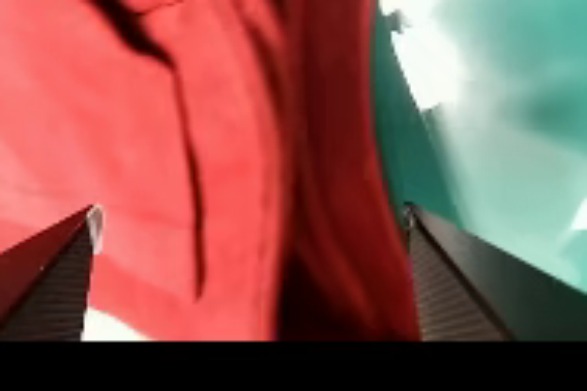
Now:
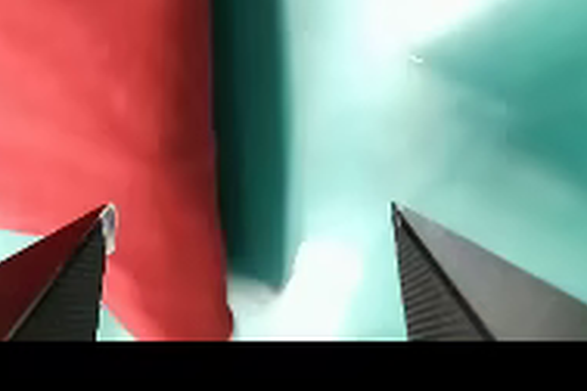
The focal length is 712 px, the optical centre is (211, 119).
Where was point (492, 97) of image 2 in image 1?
out of view
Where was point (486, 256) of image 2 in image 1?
on the gripper
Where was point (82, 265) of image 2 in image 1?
on the gripper
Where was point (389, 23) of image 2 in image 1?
out of view
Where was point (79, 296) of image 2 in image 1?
on the gripper
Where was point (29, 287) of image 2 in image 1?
on the gripper
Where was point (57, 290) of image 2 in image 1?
on the gripper
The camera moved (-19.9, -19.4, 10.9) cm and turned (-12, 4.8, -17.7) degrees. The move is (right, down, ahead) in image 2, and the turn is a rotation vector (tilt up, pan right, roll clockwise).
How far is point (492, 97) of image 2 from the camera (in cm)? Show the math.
In image 1: out of view, so can't triangulate
Depth ≈ 16.3 cm
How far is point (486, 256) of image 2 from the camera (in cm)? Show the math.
In image 1: it moves with the camera, so can't triangulate
Depth ≈ 13.5 cm
